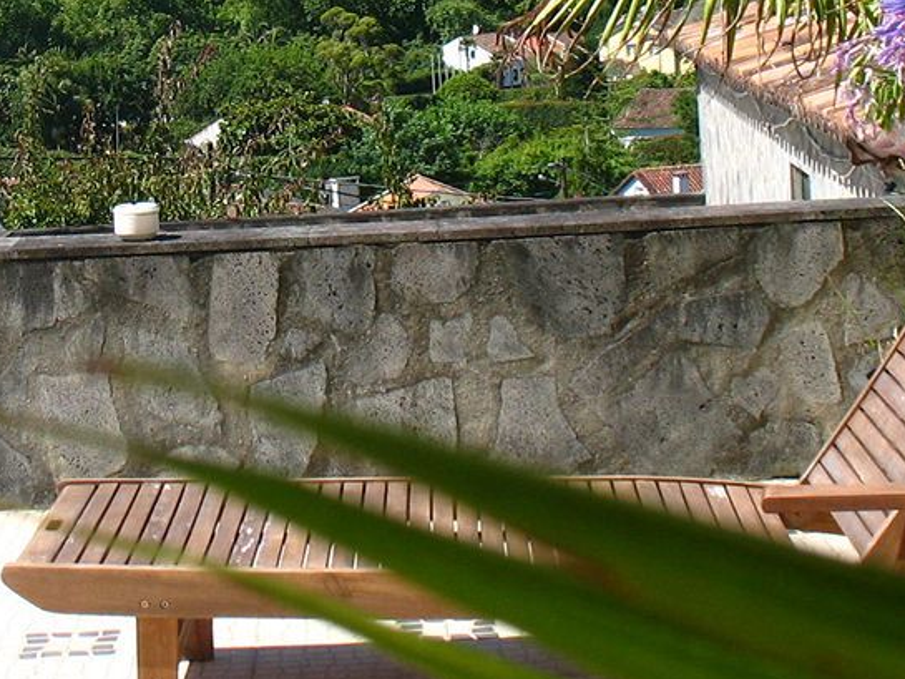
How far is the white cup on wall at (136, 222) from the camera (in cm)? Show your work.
Edges: (112, 220), (160, 220)
Physical size ≈ 12.7 cm
Size in the image = 160 − 112 = 48 px
Focal length ≈ 1800 px
Distance from the camera = focal length × physical size / size in the image = 1800 × 12.7 / 48 = 476.2 cm
